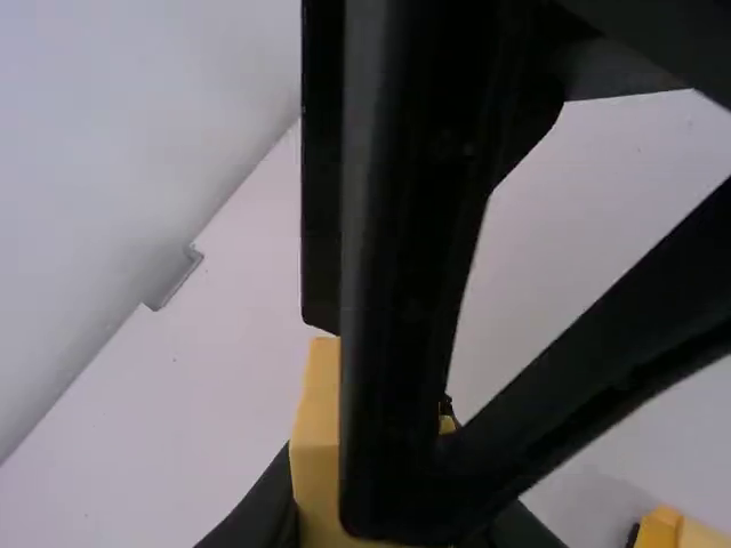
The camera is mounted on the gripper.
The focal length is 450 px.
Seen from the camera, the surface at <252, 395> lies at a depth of 307 millimeters.
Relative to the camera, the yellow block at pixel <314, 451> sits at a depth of 59 millimeters.
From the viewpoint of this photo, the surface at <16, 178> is 328 millimeters away.
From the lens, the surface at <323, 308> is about 111 millimeters away.
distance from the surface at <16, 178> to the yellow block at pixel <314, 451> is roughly 385 millimeters
